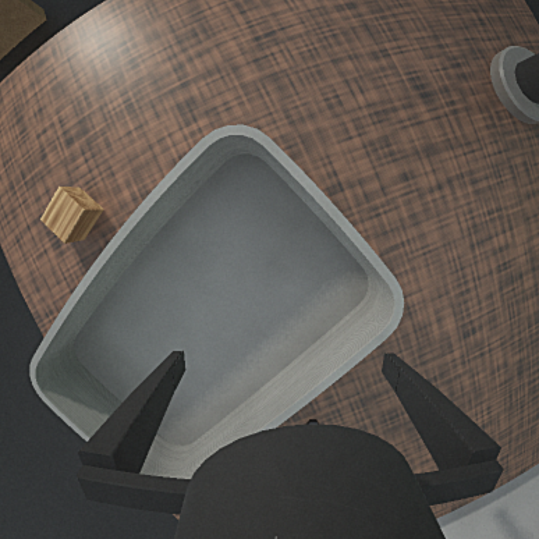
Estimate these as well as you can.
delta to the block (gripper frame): left: 181 mm, then up: 88 mm, then forward: 106 mm
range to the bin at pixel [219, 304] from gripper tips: 148 mm
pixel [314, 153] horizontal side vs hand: right
